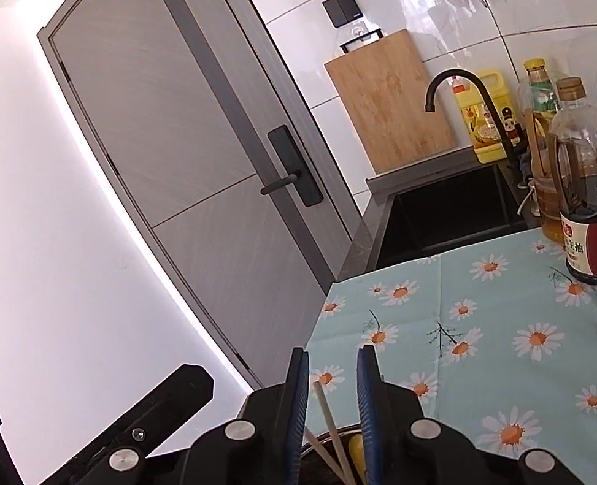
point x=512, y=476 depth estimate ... 2.4 inches
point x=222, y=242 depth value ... 57.5 inches
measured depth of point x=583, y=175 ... 13.3 inches
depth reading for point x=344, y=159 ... 44.5 inches
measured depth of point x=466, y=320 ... 18.2 inches
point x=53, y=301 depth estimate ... 46.7 inches
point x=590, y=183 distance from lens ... 13.1 inches
